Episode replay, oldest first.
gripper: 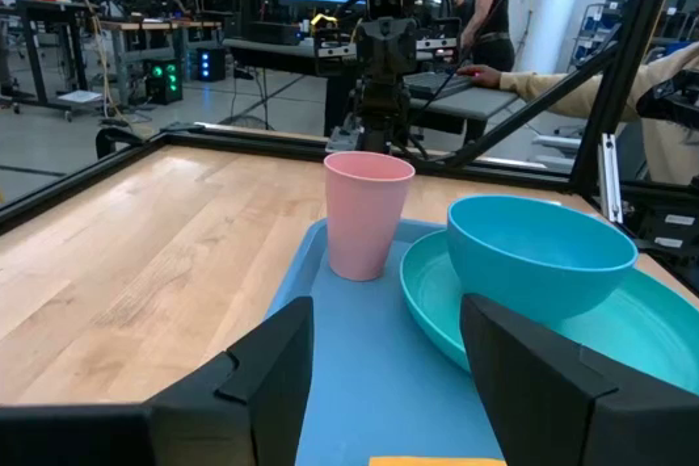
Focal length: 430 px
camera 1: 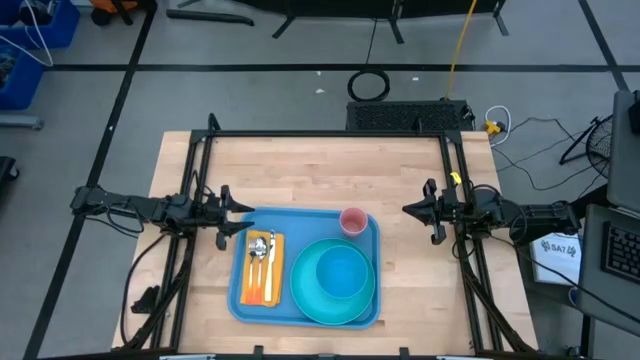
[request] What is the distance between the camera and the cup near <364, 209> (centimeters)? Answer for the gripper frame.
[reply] 38.1
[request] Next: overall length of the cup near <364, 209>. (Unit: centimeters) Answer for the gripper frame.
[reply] 12.6
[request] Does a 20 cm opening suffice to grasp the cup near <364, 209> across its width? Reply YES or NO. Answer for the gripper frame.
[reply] YES
